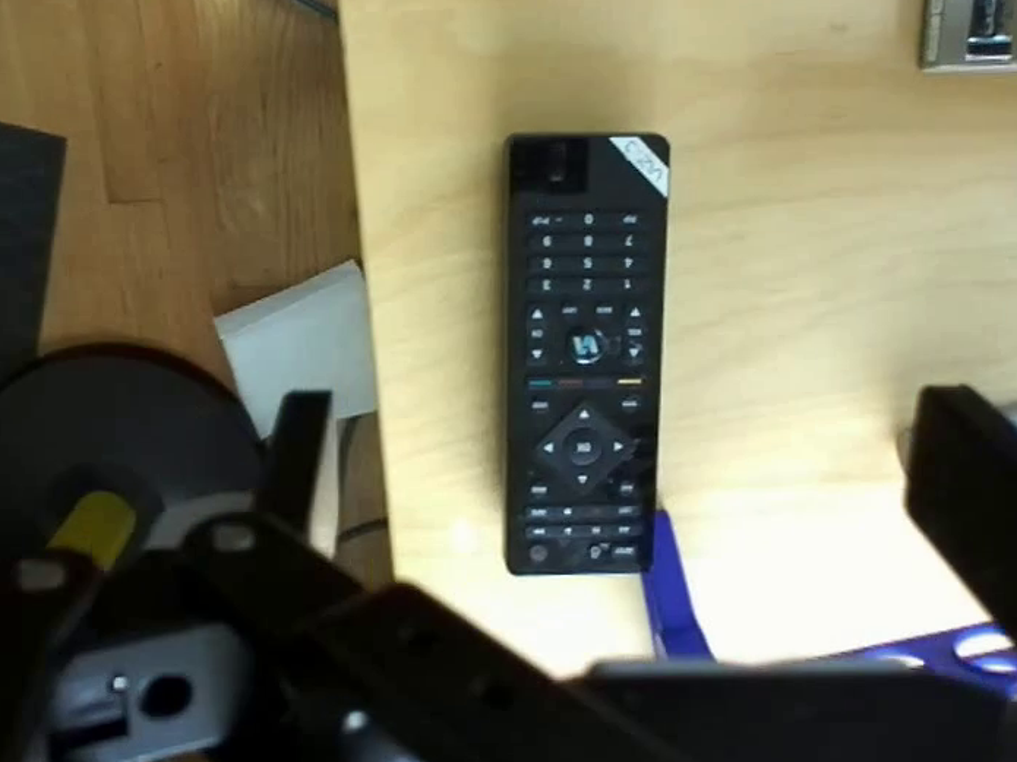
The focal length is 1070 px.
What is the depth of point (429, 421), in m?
0.405
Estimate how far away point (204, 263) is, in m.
1.145
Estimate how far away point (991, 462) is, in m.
0.138
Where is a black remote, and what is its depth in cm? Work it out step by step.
Location: (586, 214)
Edges: (582, 572), (588, 136)
Size in pixels = sqrt((588 - 582)**2 + (572 - 136)**2) = 436 px
Actual size ~ 15.6 cm
Distance = focal length * actual size / size in pixels = 1070 * 15.6 / 436 = 38.3 cm
